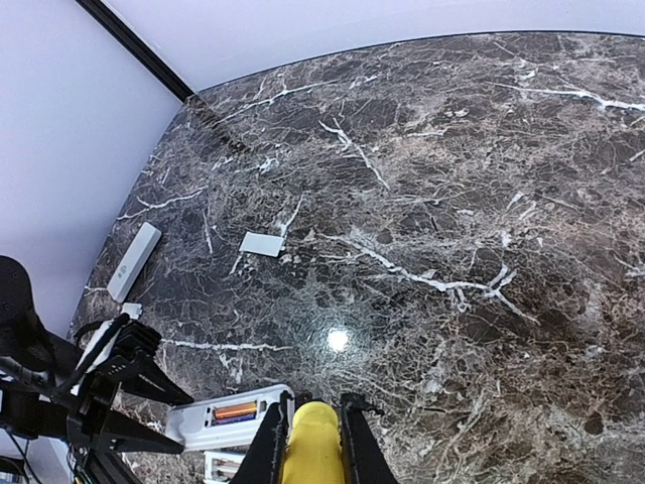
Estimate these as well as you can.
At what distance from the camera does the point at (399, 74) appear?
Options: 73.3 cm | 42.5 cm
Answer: 42.5 cm
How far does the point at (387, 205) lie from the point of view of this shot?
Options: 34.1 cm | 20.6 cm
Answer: 34.1 cm
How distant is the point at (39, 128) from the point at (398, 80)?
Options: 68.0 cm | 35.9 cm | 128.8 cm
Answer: 68.0 cm
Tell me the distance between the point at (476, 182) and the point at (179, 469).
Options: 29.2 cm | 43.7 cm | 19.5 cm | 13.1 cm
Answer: 43.7 cm
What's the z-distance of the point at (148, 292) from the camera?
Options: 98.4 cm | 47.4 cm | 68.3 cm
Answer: 47.4 cm
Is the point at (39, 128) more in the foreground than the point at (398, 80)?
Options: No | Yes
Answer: No
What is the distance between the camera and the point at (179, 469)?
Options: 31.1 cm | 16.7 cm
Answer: 31.1 cm
